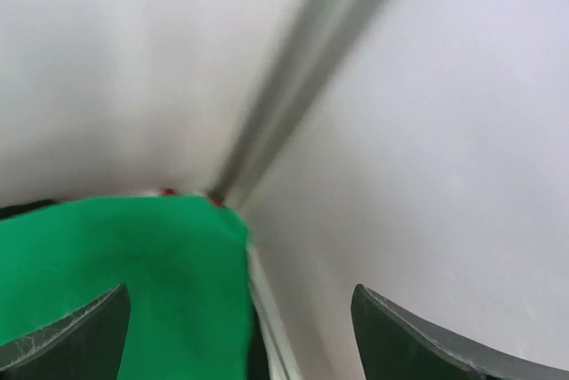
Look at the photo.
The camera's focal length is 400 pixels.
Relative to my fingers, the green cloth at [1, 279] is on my left.
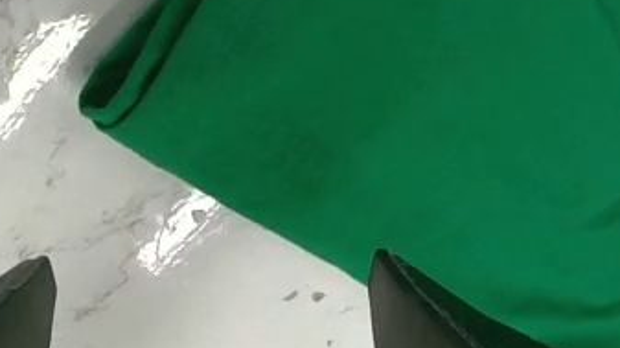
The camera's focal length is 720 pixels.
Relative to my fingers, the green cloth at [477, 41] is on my right.
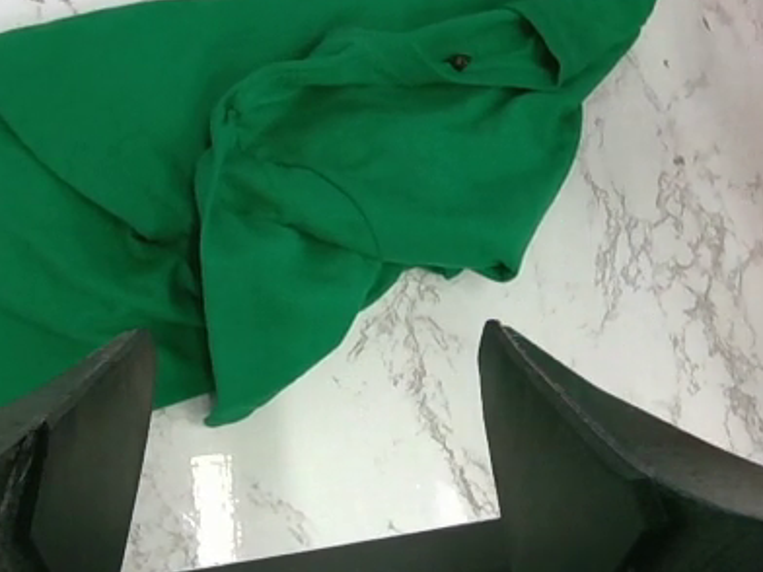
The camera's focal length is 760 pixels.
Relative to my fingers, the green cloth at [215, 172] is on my left.
